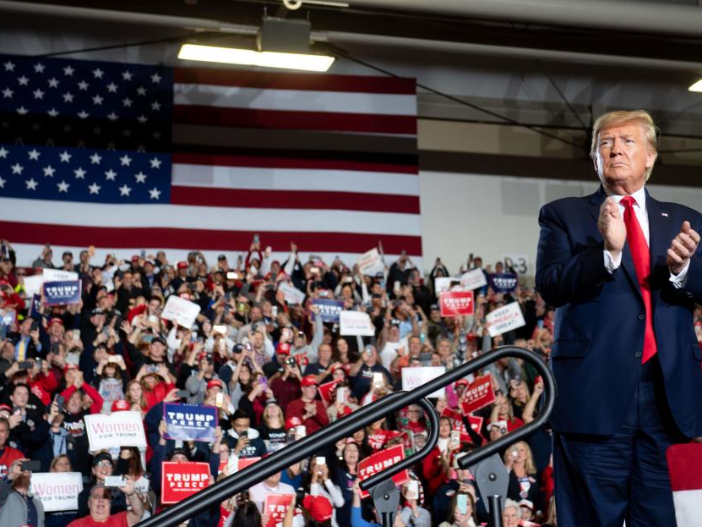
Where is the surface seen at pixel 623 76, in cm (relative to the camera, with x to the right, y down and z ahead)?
(502, -344, 1877)

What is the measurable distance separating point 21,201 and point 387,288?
591 cm

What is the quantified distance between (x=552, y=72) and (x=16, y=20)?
30.8 feet

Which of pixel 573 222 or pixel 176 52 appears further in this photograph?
pixel 176 52

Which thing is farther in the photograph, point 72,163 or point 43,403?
point 72,163

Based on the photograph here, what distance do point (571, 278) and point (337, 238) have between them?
1483 centimetres

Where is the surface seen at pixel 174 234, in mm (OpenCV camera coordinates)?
(-2911, -474, 16828)

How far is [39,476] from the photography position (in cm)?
819

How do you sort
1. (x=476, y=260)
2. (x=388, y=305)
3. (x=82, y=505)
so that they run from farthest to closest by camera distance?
(x=476, y=260) > (x=388, y=305) > (x=82, y=505)

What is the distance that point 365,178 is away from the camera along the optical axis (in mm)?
17702

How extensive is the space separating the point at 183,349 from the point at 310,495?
309 centimetres

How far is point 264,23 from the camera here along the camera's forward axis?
478 inches

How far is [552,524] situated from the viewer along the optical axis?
855 centimetres

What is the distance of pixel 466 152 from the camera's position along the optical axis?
61.2 ft

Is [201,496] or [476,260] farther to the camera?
[476,260]

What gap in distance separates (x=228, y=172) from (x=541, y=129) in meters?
5.82

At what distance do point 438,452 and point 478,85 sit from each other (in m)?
10.6

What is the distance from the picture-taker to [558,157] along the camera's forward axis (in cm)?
1878

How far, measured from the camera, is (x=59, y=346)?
10.6m

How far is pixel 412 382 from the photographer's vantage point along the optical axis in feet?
33.8

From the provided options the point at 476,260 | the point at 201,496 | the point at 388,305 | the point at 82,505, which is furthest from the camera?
the point at 476,260

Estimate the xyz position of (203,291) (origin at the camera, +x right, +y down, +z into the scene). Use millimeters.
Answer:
(-1906, 360, 13159)

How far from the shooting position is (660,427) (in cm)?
241
